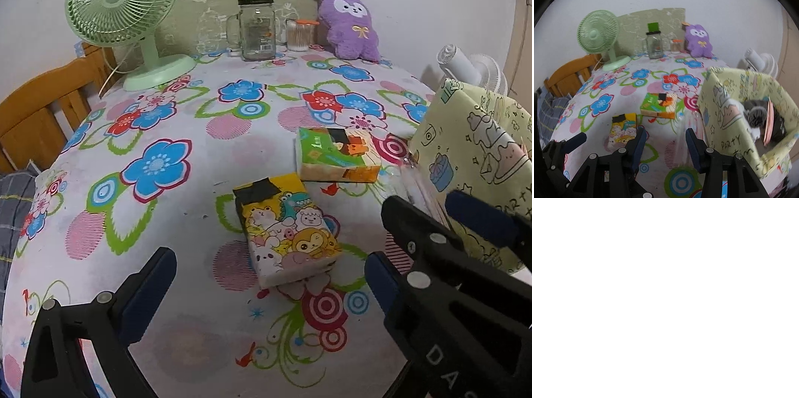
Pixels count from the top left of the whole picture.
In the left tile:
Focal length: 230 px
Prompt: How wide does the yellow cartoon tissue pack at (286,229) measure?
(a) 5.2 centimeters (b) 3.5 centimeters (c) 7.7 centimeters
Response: a

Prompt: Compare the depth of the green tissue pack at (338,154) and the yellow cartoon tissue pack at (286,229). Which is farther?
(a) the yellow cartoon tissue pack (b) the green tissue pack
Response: b

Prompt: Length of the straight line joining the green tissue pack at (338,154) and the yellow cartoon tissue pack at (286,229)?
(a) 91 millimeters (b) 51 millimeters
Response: a

